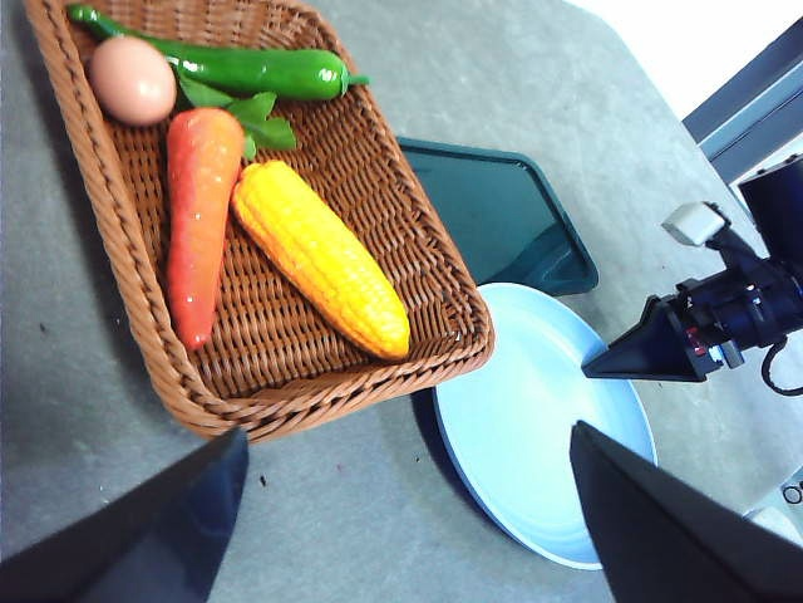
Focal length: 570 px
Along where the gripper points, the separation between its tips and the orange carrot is 19 cm.
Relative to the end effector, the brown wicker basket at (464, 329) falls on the right.
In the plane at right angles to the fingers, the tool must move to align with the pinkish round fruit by 15 cm left and 8 cm up.
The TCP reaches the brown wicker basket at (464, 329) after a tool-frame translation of 3 cm right, 7 cm down and 21 cm forward.
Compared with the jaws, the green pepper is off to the left.
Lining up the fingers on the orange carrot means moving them 11 cm left and 1 cm up.
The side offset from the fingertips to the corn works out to 5 cm left.
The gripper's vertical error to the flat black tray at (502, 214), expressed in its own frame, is 4 cm down.
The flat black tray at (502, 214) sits 43 cm from the gripper's fingertips.
